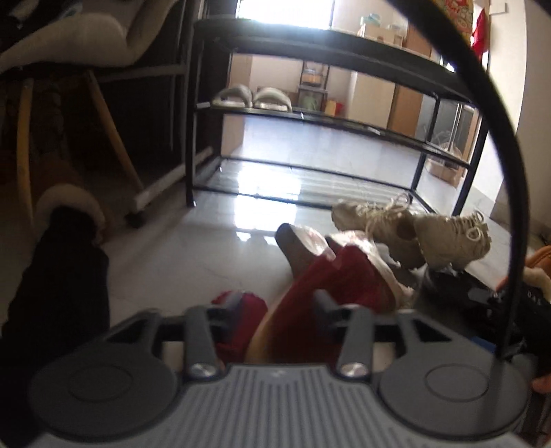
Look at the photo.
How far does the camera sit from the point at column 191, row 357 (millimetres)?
64mm

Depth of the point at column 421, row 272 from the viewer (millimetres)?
529mm

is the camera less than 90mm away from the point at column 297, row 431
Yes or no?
yes

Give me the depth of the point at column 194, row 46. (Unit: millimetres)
439mm

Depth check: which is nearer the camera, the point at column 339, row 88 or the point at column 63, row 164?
the point at column 63, row 164

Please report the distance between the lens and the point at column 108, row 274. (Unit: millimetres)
390mm

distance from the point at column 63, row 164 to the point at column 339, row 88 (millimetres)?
3130mm

